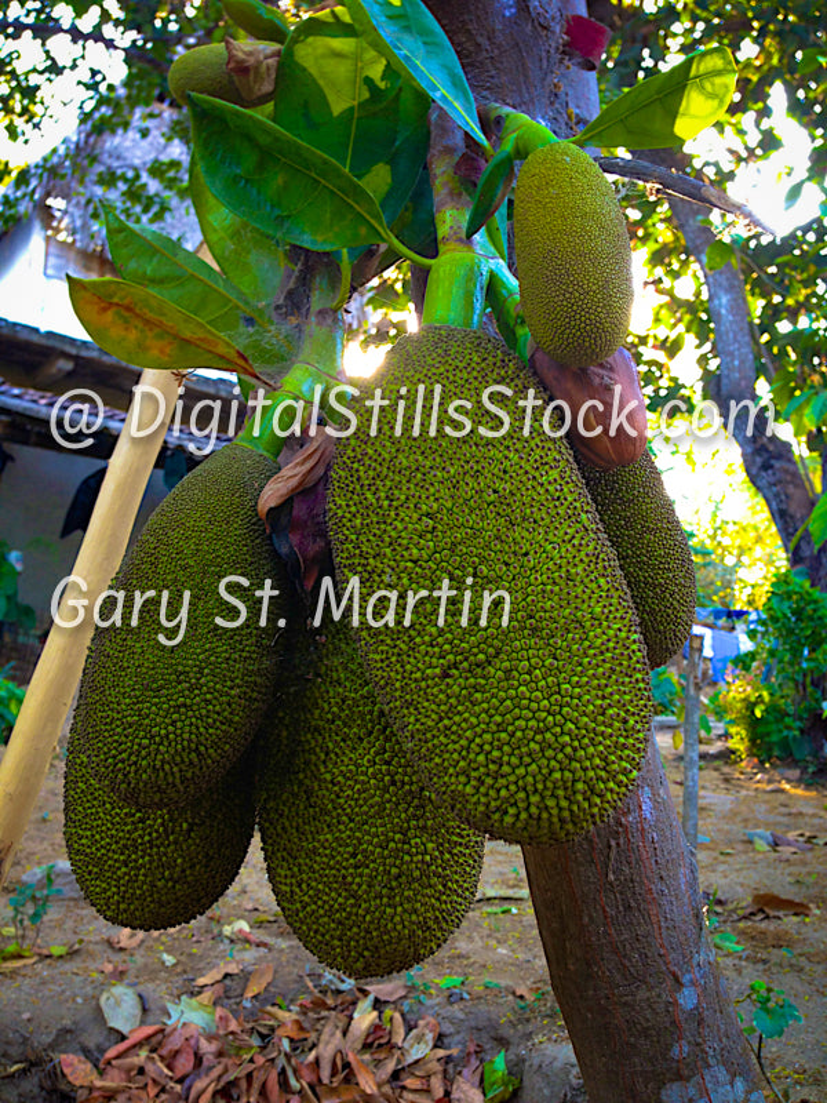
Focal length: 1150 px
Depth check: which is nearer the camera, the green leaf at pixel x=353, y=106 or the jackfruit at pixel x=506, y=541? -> the jackfruit
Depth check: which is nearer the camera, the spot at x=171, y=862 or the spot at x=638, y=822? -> the spot at x=171, y=862
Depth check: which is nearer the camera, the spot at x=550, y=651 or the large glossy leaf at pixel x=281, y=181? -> the spot at x=550, y=651
